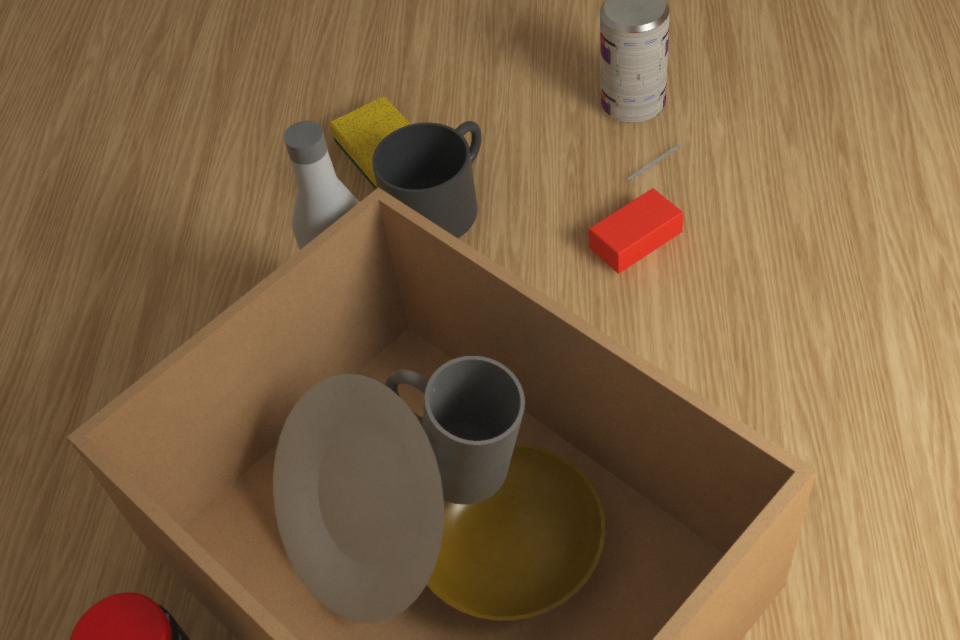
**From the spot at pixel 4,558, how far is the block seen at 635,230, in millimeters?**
604 mm

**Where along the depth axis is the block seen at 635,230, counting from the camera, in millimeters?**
1040 mm

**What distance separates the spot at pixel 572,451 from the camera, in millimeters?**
935 mm

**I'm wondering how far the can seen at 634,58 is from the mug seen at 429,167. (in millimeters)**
224 mm

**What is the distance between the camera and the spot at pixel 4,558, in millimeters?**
927 mm

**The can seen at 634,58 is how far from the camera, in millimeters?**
1097 mm

